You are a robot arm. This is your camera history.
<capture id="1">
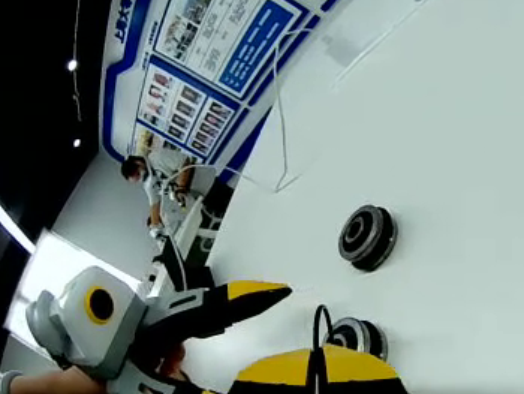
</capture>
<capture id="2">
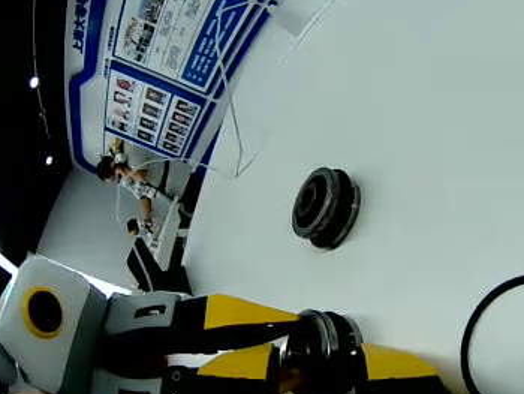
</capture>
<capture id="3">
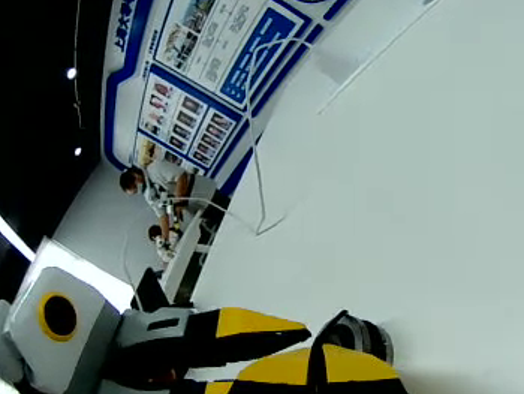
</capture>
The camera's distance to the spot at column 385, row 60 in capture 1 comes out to 14 inches.
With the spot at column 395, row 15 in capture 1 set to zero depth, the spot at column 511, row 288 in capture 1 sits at -12 inches.
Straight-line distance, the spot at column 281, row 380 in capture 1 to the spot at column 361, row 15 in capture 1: 30 inches.
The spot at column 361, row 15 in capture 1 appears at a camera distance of 25 inches.
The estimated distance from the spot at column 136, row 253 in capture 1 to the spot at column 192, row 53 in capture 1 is 110 inches.
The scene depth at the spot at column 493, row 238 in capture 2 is 3 inches.
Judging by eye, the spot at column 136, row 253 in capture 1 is 163 inches from the camera.
